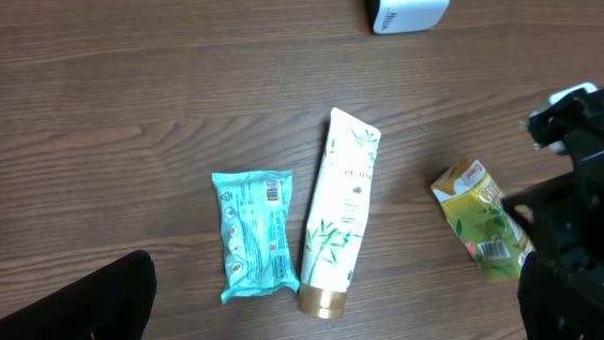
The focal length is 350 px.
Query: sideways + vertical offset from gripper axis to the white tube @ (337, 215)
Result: right 0.7 centimetres, down 15.1 centimetres
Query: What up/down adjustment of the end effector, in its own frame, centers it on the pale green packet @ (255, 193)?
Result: down 13.1 centimetres
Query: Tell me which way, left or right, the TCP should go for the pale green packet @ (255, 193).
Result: left
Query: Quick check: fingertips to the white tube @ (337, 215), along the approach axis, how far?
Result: roughly 22.6 centimetres
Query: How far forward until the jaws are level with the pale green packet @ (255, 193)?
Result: roughly 23.6 centimetres
